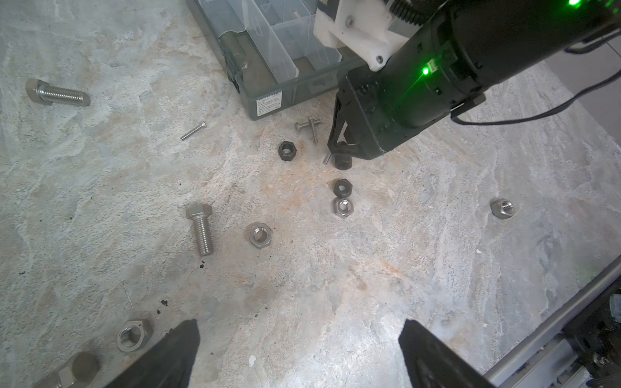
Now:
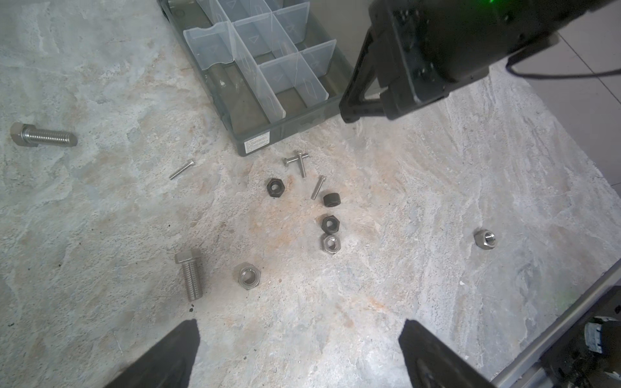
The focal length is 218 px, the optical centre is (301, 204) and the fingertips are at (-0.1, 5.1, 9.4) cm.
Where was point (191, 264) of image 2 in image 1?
[202, 219]
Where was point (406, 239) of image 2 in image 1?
[420, 206]
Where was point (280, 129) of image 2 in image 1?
[292, 90]
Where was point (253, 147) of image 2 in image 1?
[265, 109]
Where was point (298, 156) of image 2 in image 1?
[309, 121]
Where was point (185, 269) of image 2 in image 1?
[196, 225]
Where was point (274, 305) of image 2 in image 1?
[286, 265]
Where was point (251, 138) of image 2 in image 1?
[263, 97]
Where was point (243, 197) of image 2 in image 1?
[254, 160]
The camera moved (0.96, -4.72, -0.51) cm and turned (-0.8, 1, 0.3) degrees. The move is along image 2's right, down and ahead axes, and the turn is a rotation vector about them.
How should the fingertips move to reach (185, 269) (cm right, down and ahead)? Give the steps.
Match in image 1: (196, 225)
Lens distortion: small
With the camera's turn undone = (196, 225) rotated by (0.8, -1, -0.3) degrees = (192, 223)
Disparity in y = 223 - 269 = -46 px
Pixels from centre = 223 - 204 = 19 px
Depth = (focal length × move down - pixels from centre × move ahead) / disparity = (218 × (-4.72) - 19 × (-0.51)) / (-46) = (-1028.96 - (-9.69)) / (-46) = -1019.27 / (-46) = 22.2 cm
Right of the camera ≈ -11.8 cm
Down from the camera ≈ 6.1 cm
Offset = (right, down, depth) - fingertips = (-11.8, 6.1, 22.2) - (-0.1, 5.1, 9.4) = (-11.7, 1.0, 12.8) cm
Would closing now pinch that exact spot? no
